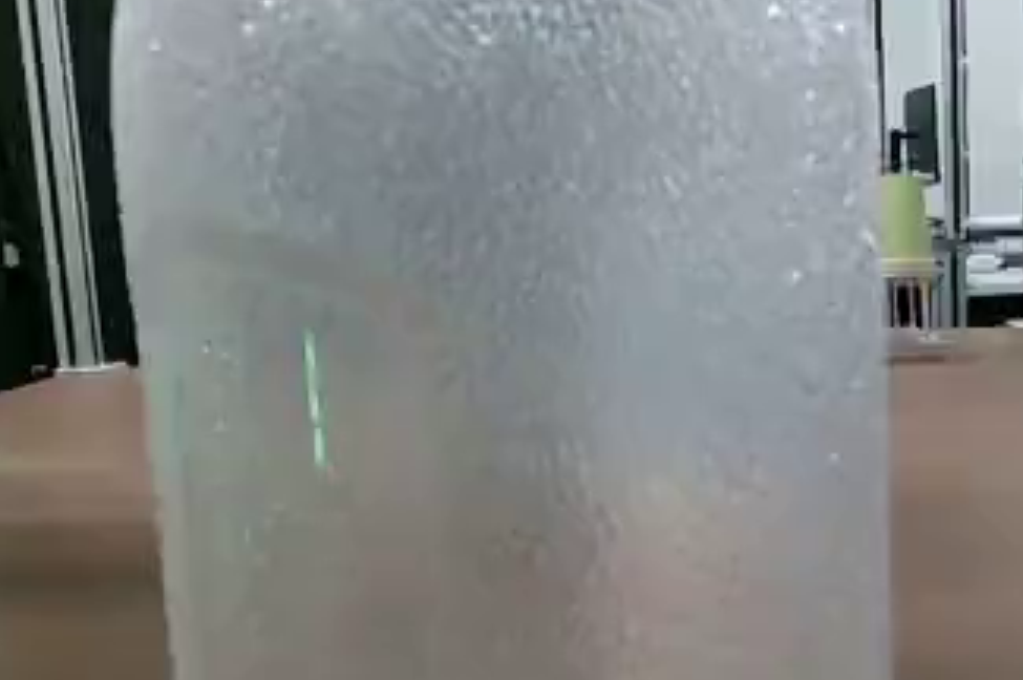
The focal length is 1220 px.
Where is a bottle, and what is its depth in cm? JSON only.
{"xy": [520, 388], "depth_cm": 11.8}
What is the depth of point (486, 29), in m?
0.112
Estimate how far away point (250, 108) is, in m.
0.115
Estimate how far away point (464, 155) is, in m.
0.114
